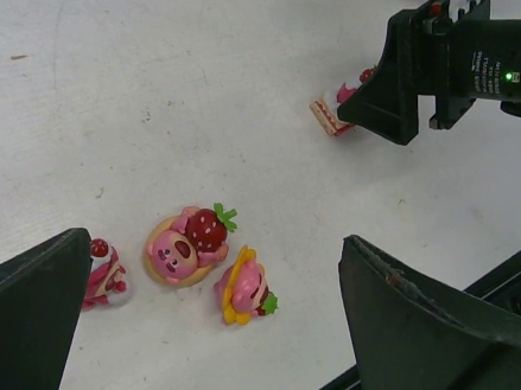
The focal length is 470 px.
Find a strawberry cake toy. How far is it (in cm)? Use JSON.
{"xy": [185, 245], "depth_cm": 33.6}
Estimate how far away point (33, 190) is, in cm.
34.7
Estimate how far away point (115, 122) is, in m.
0.386
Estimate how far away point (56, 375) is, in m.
0.123
